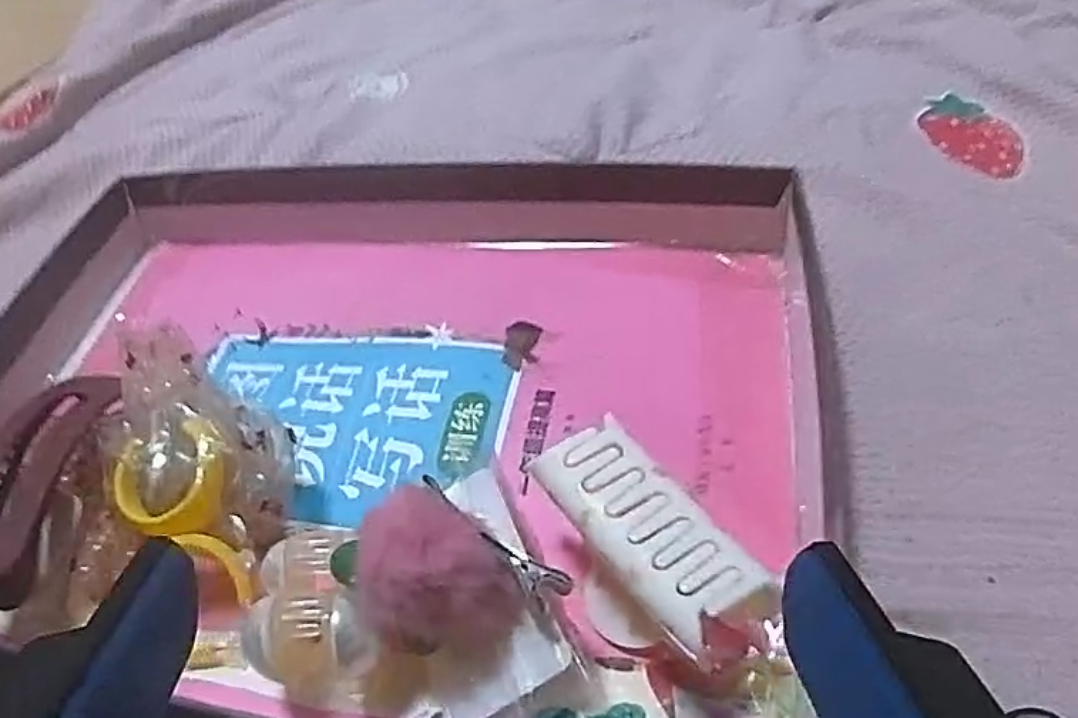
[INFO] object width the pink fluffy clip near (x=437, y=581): 43 millimeters
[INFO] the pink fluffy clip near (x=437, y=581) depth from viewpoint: 197 millimeters
